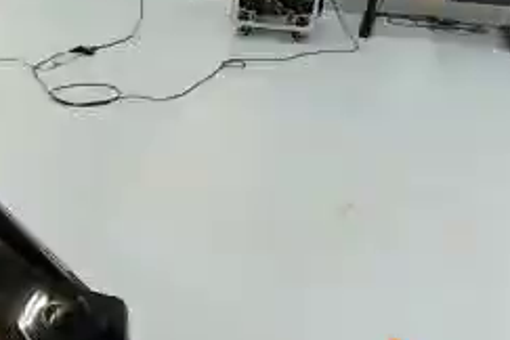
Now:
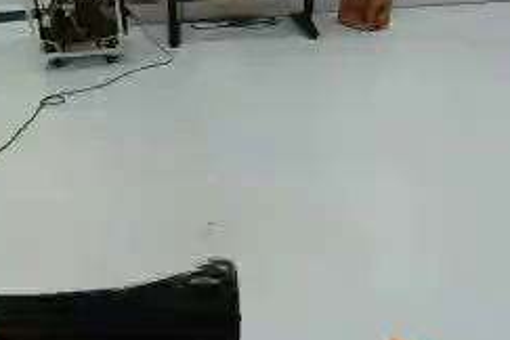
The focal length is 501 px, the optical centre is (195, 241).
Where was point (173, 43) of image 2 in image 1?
[364, 33]
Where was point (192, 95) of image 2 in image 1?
[368, 86]
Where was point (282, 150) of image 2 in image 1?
[445, 157]
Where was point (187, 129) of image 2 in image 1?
[354, 115]
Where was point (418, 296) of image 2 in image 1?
out of view
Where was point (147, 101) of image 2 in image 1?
[322, 82]
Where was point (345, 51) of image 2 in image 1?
out of view
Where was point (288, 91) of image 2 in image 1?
[471, 102]
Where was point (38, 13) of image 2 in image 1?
out of view
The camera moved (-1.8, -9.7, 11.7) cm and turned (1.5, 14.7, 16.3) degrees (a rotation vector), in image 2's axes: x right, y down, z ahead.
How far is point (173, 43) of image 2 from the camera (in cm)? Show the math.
In image 1: (364, 33)
Lens distortion: small
With the camera's turn undone = (364, 33) rotated by (-1.5, -14.7, -16.3) degrees = (171, 36)
Disparity in y = 36 − 43 = -7 px, too small to triangulate
Depth ≈ 311.7 cm
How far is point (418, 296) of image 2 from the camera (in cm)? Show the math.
In image 1: out of view, so can't triangulate
Depth ≈ 133.0 cm
